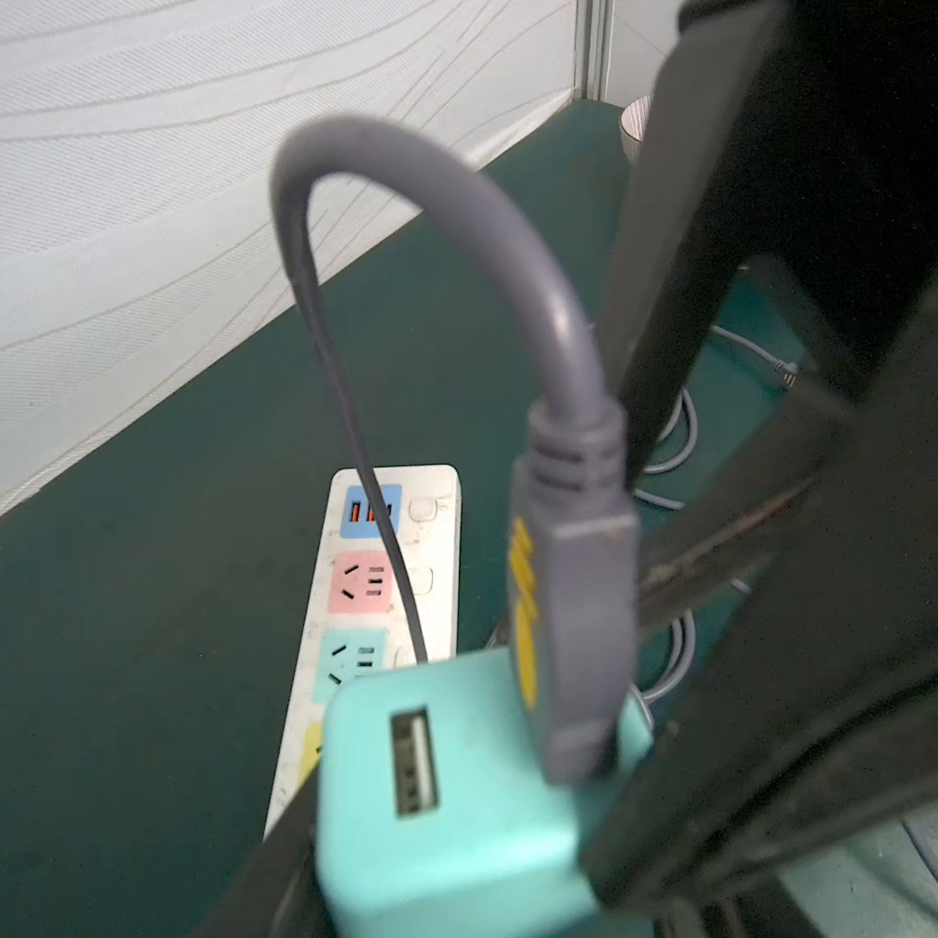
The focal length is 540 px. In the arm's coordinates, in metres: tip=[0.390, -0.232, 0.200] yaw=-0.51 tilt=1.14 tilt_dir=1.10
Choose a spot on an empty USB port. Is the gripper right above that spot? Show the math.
Empty USB port: pixel (416, 760)
Where the gripper would land: (480, 767)
Offset right in the picture ≈ -0.005 m
Offset up in the picture ≈ -0.005 m
Picture right, in the arm's axes = (cos(yaw), sin(yaw)) = (cos(-0.51), sin(-0.51)) = (0.873, -0.488)
Picture up, in the arm's axes = (-sin(yaw), cos(yaw)) = (0.488, 0.873)
Move = offset right * picture right + offset up * picture up = -0.005 * (0.873, -0.488) + (-0.005) * (0.488, 0.873) = (-0.007, -0.002) m
Goal = tip + move = (0.390, -0.232) + (-0.007, -0.002) = (0.383, -0.234) m
Distance to move = sqrt((-0.007)^2 + (-0.002)^2) = 0.007 m
Lined up (within 0.02 m)? 0.007 < 0.02, so yes
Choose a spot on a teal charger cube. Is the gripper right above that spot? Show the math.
Teal charger cube: pixel (469, 831)
Where the gripper would land: (480, 767)
Offset right in the picture ≈ 0.001 m
Offset up in the picture ≈ -0.012 m
Picture right, in the arm's axes = (cos(yaw), sin(yaw)) = (cos(-0.51), sin(-0.51)) = (0.873, -0.488)
Picture up, in the arm's axes = (-sin(yaw), cos(yaw)) = (0.488, 0.873)
Move = offset right * picture right + offset up * picture up = 0.001 * (0.873, -0.488) + (-0.012) * (0.488, 0.873) = (-0.005, -0.011) m
Goal = tip + move = (0.390, -0.232) + (-0.005, -0.011) = (0.385, -0.243) m
Distance to move = sqrt((-0.005)^2 + (-0.011)^2) = 0.012 m
Lined up (within 0.02 m)? 0.012 < 0.02, so yes
